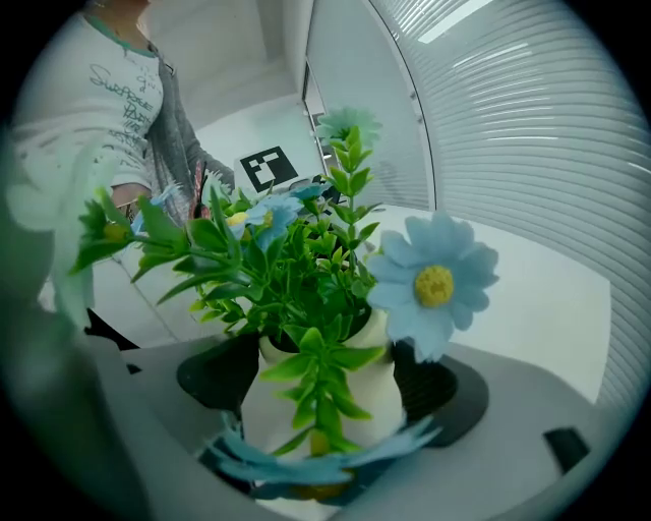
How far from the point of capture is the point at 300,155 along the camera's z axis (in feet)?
6.764

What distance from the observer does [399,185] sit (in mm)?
700

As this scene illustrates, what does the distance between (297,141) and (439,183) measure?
7.527 feet

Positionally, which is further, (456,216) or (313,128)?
(313,128)

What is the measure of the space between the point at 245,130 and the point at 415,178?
2585 millimetres

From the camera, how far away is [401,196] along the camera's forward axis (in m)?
0.719

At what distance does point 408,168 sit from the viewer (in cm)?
58.3

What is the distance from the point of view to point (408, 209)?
541mm

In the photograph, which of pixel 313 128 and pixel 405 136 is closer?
pixel 405 136

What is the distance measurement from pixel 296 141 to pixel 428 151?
2235 millimetres

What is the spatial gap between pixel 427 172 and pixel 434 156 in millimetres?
66

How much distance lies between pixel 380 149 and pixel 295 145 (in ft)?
6.151

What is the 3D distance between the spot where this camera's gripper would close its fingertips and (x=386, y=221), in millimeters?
455

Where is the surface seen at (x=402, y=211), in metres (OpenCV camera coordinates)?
(0.290, -0.184, 0.536)

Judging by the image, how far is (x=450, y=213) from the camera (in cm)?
47.3

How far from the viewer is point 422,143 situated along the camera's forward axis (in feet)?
1.401

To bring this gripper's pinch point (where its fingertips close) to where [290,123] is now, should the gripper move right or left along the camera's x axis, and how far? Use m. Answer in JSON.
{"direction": "left", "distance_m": 0.528}

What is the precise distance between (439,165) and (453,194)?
0.117 meters

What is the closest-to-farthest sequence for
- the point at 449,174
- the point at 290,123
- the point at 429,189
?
the point at 449,174, the point at 429,189, the point at 290,123

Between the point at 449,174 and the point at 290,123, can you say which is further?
the point at 290,123

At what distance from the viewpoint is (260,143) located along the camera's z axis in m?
1.909

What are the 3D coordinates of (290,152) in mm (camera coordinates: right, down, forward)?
(-536, -1623, 2024)

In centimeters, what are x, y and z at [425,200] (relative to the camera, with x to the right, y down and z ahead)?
(42.4, -24.9, 56.7)

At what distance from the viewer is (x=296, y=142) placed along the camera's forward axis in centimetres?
198.2

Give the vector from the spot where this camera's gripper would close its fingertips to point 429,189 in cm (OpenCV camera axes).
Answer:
(40.1, -31.8, 38.6)

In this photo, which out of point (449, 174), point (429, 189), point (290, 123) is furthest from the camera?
point (290, 123)
